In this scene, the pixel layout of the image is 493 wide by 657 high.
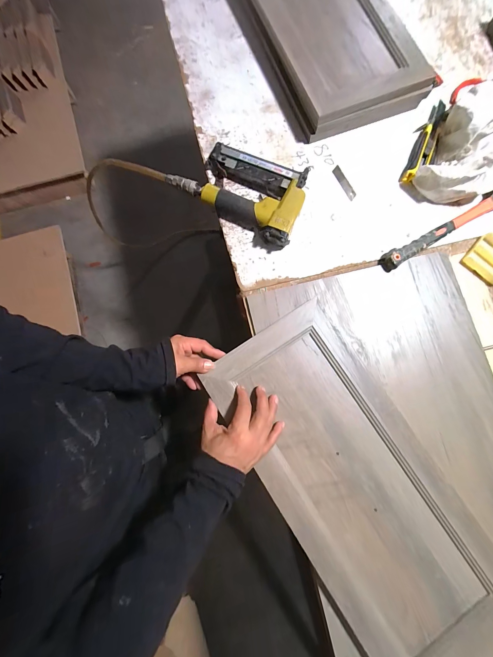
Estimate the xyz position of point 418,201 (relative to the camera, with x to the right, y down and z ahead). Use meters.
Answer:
(0.326, -0.242, 0.480)

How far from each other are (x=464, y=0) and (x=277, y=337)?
2.799 feet

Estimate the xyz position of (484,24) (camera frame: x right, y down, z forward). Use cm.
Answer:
(51.2, -65.5, 52.7)

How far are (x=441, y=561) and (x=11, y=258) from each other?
1.59 m

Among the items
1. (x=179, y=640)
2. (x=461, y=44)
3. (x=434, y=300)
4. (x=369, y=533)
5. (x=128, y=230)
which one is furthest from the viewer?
(x=128, y=230)

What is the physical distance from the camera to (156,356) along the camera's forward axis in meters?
0.38

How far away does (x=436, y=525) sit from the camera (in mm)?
398

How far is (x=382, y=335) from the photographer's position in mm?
443

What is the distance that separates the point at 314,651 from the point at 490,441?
1263mm

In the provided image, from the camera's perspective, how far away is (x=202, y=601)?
3.602 ft

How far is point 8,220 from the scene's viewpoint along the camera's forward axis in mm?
1295

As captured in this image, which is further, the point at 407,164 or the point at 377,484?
the point at 407,164

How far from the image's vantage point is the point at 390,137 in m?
0.50

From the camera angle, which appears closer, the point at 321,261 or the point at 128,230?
the point at 321,261

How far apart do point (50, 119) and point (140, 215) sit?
59.0cm

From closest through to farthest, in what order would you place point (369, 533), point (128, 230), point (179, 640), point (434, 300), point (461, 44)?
point (369, 533) → point (434, 300) → point (461, 44) → point (179, 640) → point (128, 230)

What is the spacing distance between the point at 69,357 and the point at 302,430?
0.34 metres

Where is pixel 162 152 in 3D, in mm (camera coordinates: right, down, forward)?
(-462, -988, 1459)

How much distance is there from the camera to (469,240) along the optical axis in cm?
46.8

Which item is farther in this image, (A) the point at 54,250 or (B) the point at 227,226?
(A) the point at 54,250

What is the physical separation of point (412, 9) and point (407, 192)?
1.444 feet

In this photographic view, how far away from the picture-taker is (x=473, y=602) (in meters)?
0.38

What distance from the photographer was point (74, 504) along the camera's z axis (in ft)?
0.81
